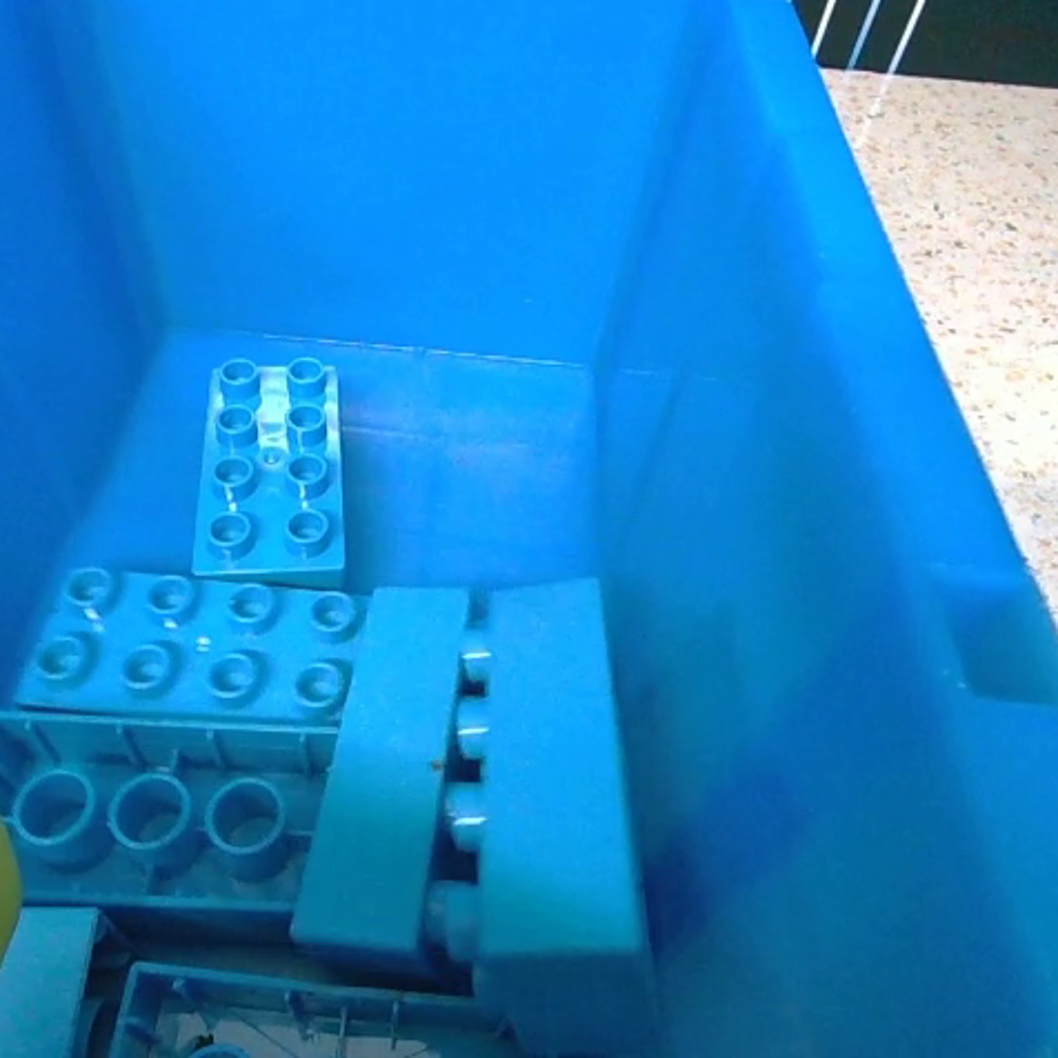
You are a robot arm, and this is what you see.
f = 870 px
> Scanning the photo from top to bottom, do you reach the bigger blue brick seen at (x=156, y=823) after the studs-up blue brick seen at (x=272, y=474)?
yes
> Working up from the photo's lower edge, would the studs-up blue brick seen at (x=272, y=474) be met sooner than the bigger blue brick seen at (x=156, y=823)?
no
